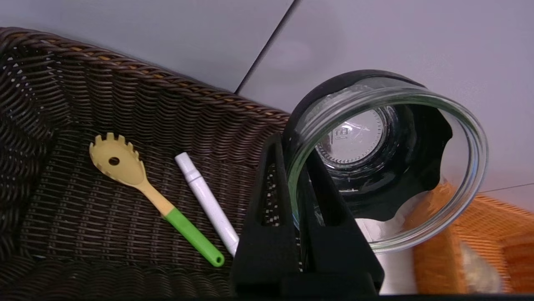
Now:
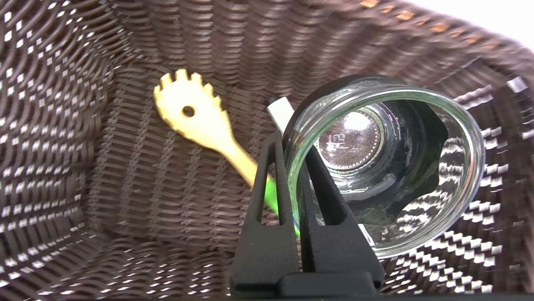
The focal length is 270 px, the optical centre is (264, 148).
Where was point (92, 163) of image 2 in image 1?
[29, 200]
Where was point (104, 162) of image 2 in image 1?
[39, 199]
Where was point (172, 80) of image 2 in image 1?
[103, 139]
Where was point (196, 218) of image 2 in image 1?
[116, 240]
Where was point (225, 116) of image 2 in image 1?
[142, 164]
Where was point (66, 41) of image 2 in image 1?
[25, 110]
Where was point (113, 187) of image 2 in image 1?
[44, 219]
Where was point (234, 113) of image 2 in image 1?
[150, 162]
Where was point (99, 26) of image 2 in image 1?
[50, 101]
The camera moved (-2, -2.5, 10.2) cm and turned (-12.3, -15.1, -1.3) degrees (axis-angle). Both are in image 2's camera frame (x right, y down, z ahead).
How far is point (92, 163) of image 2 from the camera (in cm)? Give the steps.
Match in image 1: (29, 200)
Lens distortion: small
With the camera's turn undone = (29, 200) rotated by (12.3, 15.1, 1.3) degrees = (135, 134)
Disparity in x = 135 - 92 = 43 px
Pixels from centre = 135 - 264 = -129 px
Depth = (focal length * move right - pixels from centre * move ahead) / disparity = (270 * (-2) - (-129) * 10.2) / 43 = (-540 - (-1315.8)) / 43 = 775.8 / 43 = 18.0 cm
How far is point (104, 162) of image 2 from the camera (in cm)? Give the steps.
Match in image 1: (39, 199)
Lens distortion: small
With the camera's turn undone = (39, 199) rotated by (12.3, 15.1, 1.3) degrees = (142, 133)
Disparity in x = 142 - 104 = 38 px
Pixels from centre = 142 - 264 = -122 px
Depth = (focal length * move right - pixels from centre * move ahead) / disparity = (270 * (-2) - (-122) * 10.2) / 38 = (-540 - (-1244.4)) / 38 = 704.4 / 38 = 18.5 cm
